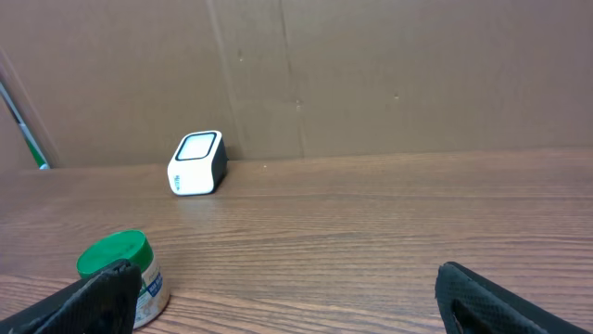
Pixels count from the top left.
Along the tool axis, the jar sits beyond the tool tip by 18cm.
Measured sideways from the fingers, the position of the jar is 18cm to the left.
